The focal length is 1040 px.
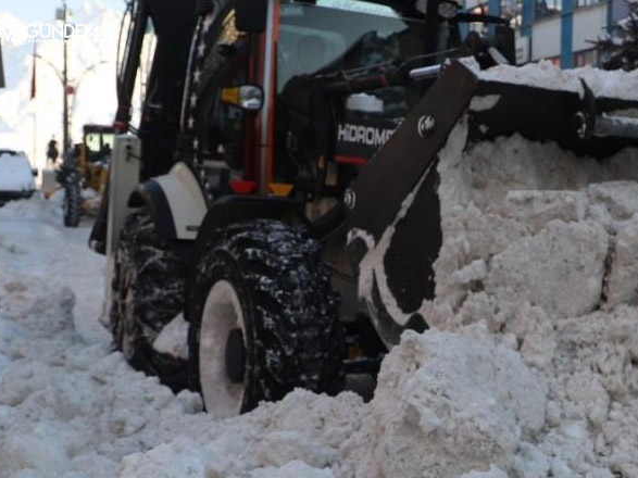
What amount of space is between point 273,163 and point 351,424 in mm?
2334

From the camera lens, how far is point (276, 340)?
13.8 ft

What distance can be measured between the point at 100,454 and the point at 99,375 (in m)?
1.58

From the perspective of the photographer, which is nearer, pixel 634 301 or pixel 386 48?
pixel 634 301

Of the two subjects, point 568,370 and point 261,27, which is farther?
point 261,27

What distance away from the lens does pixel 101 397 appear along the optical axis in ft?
18.2

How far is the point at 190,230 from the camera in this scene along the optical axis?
6.04m

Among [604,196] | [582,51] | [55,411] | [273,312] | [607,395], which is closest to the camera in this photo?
[607,395]

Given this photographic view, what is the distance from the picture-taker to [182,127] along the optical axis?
6875 millimetres

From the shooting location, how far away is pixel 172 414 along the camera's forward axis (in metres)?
4.99

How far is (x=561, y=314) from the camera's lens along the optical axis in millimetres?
3344

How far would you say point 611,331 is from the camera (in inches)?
124

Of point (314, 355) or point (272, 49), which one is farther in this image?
point (272, 49)

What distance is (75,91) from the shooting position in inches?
1569

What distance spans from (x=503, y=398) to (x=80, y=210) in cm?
2049

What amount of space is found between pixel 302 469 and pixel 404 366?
1.41 ft

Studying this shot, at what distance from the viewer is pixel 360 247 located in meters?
4.22

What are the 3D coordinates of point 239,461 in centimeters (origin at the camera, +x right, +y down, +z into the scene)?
(-24, 68, 321)

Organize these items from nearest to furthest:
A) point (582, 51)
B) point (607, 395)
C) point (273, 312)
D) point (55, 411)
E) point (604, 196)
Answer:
point (607, 395) → point (604, 196) → point (273, 312) → point (55, 411) → point (582, 51)

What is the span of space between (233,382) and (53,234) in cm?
1603

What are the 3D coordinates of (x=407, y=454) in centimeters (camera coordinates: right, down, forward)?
(24, 58, 279)

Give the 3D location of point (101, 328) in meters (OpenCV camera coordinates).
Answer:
(-1.81, 0.75, 8.76)

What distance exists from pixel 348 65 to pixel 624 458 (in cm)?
323
